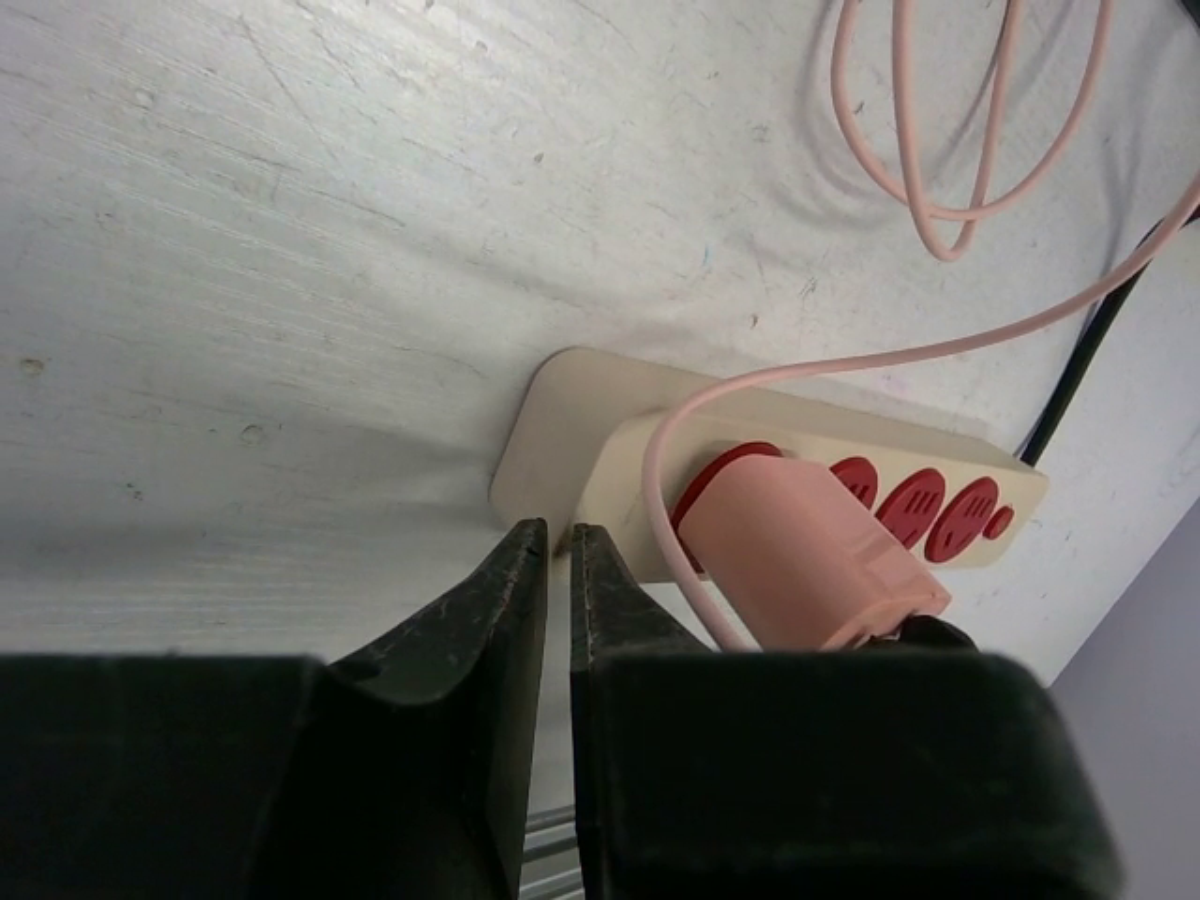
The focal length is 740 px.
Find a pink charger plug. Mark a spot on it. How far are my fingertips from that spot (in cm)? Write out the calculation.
Where the fingertips would meet: at (559, 540), depth: about 14.9 cm
Pink charger plug: at (810, 570), depth: about 14.3 cm
Ahead = object depth - fingertip depth = 14.3 - 14.9 = -0.6 cm
Right of the fingertips: about 4.9 cm
Down from the fingertips: about 0.5 cm
Straight-line distance = sqrt(ahead^2 + right^2 + down^2) = sqrt((-0.6)^2 + 4.9^2 + 0.5^2) = 5.0 cm
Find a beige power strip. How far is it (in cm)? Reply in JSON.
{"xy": [593, 407], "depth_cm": 14.9}
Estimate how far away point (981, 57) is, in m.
0.19
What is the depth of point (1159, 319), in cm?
36.3
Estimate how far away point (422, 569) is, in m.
0.17
